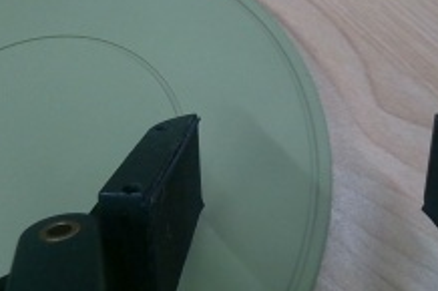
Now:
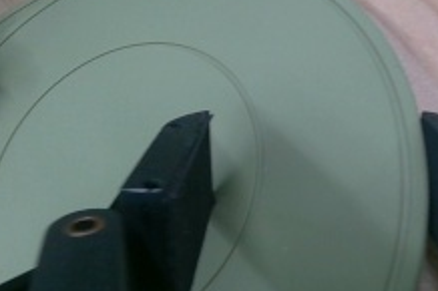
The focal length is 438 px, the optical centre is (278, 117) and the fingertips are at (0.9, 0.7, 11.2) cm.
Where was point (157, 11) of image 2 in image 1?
[77, 5]
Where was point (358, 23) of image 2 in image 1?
[273, 33]
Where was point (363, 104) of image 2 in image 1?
[279, 108]
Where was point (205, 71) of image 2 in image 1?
[130, 70]
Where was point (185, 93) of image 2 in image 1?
[111, 89]
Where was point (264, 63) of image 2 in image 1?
[188, 65]
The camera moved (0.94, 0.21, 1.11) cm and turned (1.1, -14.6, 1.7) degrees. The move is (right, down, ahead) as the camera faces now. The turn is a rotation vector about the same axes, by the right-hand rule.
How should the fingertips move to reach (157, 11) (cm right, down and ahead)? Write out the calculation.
Match in image 1: (77, 5)
Lens distortion: small
With the camera's turn undone = (77, 5) rotated by (-1.1, 14.6, -1.7) degrees = (198, 26)
Disparity in x = 198 - 157 = 41 px
Pixels from centre = 198 - 278 = -80 px
Depth = (focal length * move right - pixels from centre * move ahead) / disparity = (438 * 0.94 - (-80) * 1.11) / 41 = (411.72 - (-88.8)) / 41 = 500.52 / 41 = 12.2 cm
Right of the camera = (x - centre x) * depth / focal length = (157 - 278) * 12.2 / 438 = -3.4 cm
Down from the camera = (y - centre y) * depth / focal length = (11 - 117) * 12.2 / 438 = -3.0 cm
Offset = (right, down, depth) - fingertips = (-3.4, -3.0, 12.2) - (0.9, 0.7, 11.2) = (-4.3, -3.7, 1.0) cm
Between the fingers? no
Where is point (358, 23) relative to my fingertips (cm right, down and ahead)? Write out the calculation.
Match in image 1: (273, 33)
Lens distortion: small
With the camera's turn undone = (273, 33) rotated by (-1.1, 14.6, -1.7) degrees = (384, 38)
Disparity in x = 384 - 358 = 26 px
Pixels from centre = 384 - 278 = 106 px
Depth = (focal length * move right - pixels from centre * move ahead) / disparity = (438 * 0.94 - 106 * 1.11) / 26 = (411.72 - 117.66) / 26 = 294.06 / 26 = 11.3 cm
Right of the camera = (x - centre x) * depth / focal length = (358 - 278) * 11.3 / 438 = 2.1 cm
Down from the camera = (y - centre y) * depth / focal length = (23 - 117) * 11.3 / 438 = -2.4 cm
Offset = (right, down, depth) - fingertips = (2.1, -2.4, 11.3) - (0.9, 0.7, 11.2) = (1.2, -3.1, 0.1) cm
Between the fingers? no
